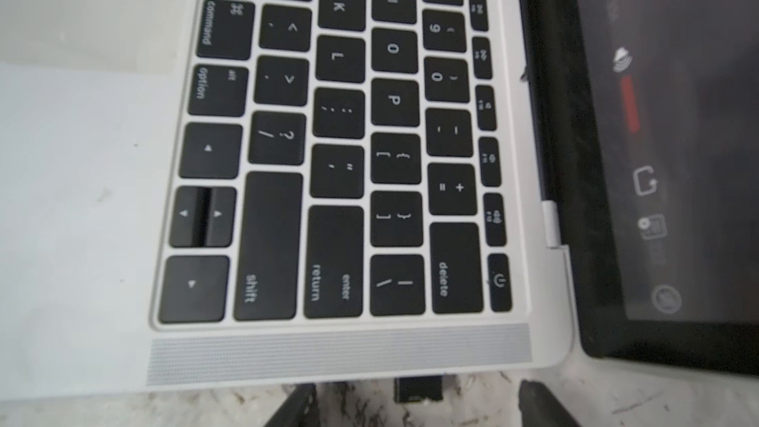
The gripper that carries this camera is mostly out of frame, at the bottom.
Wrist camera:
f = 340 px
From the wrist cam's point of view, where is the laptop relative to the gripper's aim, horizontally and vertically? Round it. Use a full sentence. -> Before approaching the laptop, the arm must first move 4 cm to the left and 6 cm up.
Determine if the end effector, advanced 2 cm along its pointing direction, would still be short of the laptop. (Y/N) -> Y
